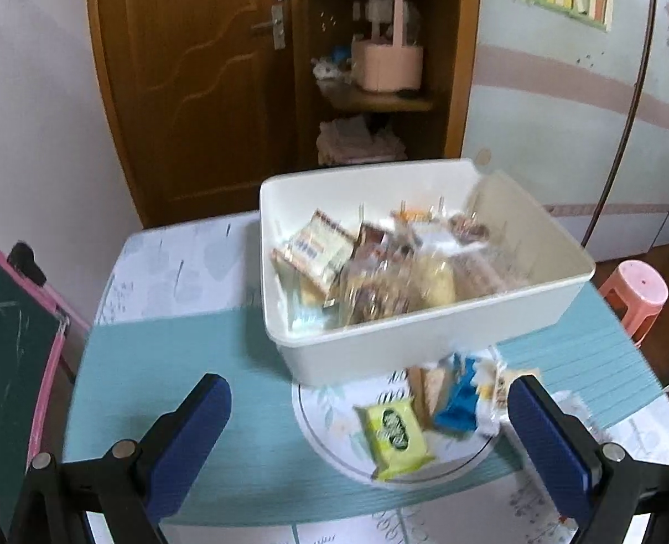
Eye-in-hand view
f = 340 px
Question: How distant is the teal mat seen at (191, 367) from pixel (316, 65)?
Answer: 45.7 inches

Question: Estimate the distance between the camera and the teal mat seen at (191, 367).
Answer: 12.4 inches

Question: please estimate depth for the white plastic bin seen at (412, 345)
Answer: 10.5 inches

